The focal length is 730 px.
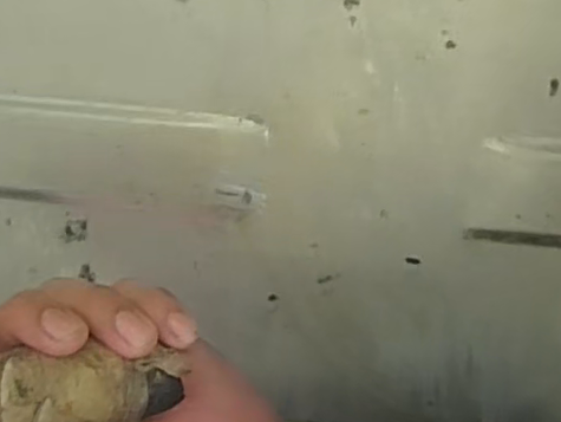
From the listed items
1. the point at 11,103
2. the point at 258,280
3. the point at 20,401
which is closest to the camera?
the point at 20,401

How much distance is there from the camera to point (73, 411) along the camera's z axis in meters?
0.229

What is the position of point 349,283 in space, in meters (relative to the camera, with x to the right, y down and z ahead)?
(0.033, 0.036, 0.374)

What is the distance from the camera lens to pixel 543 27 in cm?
35.2

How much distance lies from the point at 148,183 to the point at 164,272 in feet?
0.153

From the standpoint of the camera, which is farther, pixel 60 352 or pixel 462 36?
pixel 462 36

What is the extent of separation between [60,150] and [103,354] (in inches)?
5.16

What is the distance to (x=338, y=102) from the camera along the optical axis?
35.0 cm

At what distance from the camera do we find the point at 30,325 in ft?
0.766

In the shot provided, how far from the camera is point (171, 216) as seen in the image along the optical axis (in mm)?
353

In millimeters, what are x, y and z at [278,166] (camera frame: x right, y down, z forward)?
(-2, -22, 356)

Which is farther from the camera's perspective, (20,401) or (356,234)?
(356,234)

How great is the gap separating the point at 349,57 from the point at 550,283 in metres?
0.149

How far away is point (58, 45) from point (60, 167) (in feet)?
0.190

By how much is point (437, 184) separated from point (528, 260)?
0.059 metres

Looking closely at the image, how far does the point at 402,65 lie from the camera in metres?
0.348

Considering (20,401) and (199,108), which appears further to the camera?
(199,108)

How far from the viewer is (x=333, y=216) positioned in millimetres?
365

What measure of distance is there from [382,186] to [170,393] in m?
0.157

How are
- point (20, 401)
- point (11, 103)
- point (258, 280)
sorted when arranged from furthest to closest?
1. point (258, 280)
2. point (11, 103)
3. point (20, 401)

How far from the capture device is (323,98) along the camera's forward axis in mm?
349

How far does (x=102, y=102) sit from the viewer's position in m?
0.338

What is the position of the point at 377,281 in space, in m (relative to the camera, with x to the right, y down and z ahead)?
(0.046, 0.035, 0.375)
